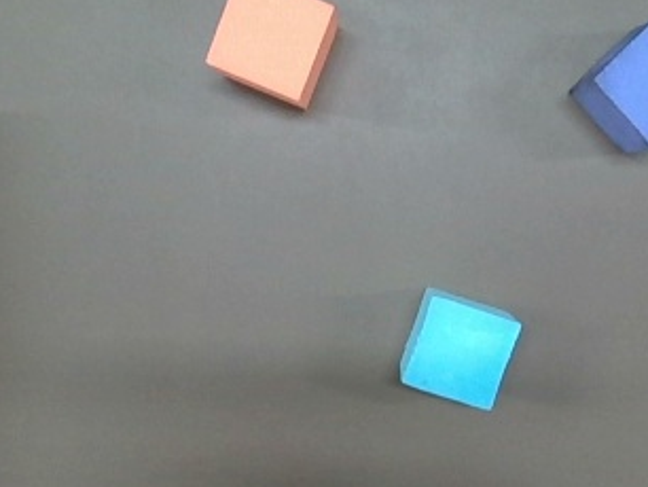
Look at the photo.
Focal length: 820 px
Compute the depth of point (x=166, y=37) in camera coordinates.
=> 57.1 centimetres
What's the depth of point (x=522, y=153) in this frame?
=> 56.2 centimetres
Please estimate how far point (x=115, y=147) lies from point (x=528, y=388).
=> 33.1 centimetres
Give me the range from the camera to point (x=7, y=278).
=> 58.6 centimetres
